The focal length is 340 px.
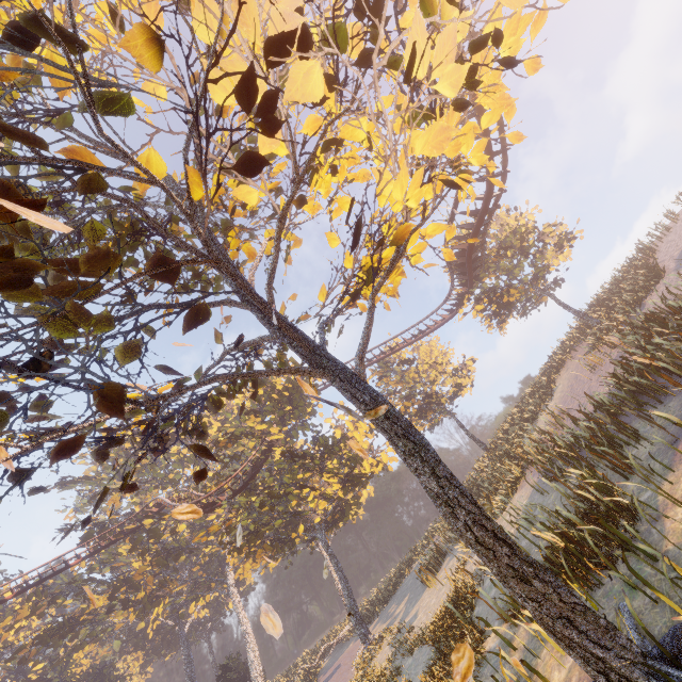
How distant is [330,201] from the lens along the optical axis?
821 centimetres

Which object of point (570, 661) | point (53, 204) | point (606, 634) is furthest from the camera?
point (53, 204)

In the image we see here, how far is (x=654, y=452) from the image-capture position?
7770 millimetres

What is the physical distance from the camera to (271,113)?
3.45 m

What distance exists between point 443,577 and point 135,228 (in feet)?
70.0

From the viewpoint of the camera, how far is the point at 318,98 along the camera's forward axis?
3.59 meters

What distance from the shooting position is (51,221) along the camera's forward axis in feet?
6.23

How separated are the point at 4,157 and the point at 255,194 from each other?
111 inches

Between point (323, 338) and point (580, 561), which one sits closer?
point (323, 338)

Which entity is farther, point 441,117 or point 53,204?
point 53,204

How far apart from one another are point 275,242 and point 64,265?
9.00 feet

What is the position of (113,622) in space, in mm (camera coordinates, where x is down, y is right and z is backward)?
(30867, -24915, -37344)

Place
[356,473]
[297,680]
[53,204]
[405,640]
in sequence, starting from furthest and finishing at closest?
1. [297,680]
2. [356,473]
3. [405,640]
4. [53,204]

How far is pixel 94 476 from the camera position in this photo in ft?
152

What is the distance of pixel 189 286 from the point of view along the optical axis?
29.8ft

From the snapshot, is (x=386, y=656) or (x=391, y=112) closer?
(x=391, y=112)

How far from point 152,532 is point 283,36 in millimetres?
40673

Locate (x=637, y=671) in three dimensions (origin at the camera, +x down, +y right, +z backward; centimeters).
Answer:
(345, 309, -355)

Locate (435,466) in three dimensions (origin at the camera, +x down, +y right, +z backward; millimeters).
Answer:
(1553, 1170, -4230)

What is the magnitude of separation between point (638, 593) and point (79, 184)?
8.85m

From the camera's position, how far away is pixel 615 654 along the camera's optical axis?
3617 mm

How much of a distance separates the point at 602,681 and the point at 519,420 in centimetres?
2646

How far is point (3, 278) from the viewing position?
2338mm
